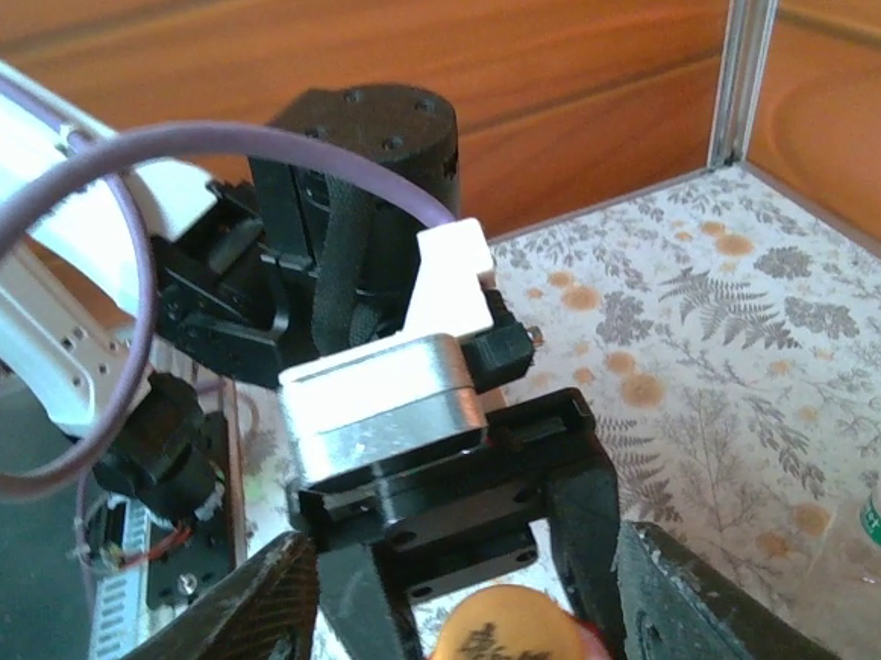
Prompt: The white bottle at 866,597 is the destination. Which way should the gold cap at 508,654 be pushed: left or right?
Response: right

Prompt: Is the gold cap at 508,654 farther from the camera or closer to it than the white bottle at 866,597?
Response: closer

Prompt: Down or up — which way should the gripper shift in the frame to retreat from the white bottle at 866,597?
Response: up

